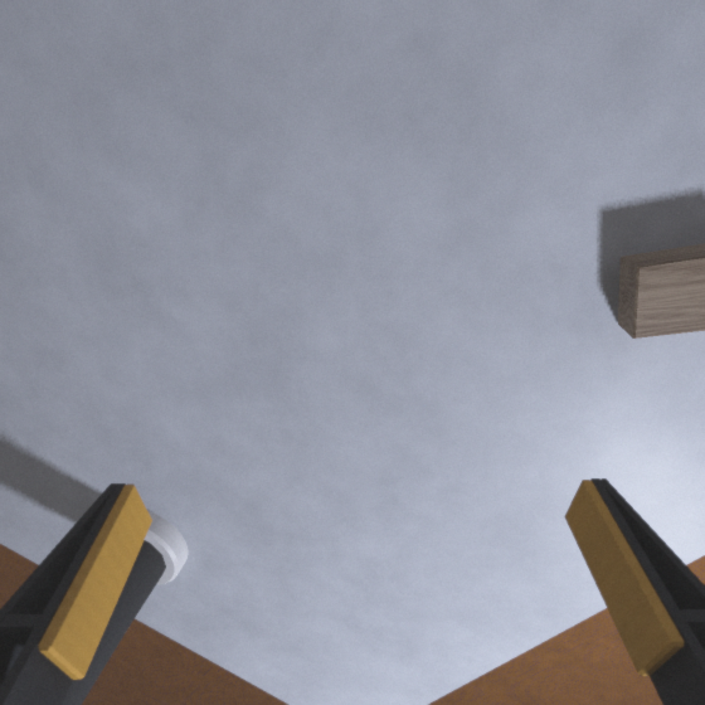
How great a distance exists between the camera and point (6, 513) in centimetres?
45.6

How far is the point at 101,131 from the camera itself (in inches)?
10.01

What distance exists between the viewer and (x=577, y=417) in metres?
0.276

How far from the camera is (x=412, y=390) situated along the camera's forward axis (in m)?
0.291

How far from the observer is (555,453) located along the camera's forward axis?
0.955 ft

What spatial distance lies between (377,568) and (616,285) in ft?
1.007

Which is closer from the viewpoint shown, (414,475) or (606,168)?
(606,168)

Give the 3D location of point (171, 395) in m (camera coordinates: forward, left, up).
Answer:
(0.336, 0.148, -0.036)

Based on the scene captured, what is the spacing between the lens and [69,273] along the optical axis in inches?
11.96

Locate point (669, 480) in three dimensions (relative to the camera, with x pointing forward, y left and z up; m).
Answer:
(0.283, -0.219, -0.088)

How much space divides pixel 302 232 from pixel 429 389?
137mm

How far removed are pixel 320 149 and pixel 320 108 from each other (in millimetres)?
20

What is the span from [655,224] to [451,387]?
0.147 m

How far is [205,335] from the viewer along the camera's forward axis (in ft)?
0.999

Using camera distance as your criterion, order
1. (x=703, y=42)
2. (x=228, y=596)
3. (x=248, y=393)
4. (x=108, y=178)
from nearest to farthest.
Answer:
(x=703, y=42) → (x=108, y=178) → (x=248, y=393) → (x=228, y=596)

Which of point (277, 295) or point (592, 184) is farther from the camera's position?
point (277, 295)

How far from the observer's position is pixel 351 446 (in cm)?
32.3
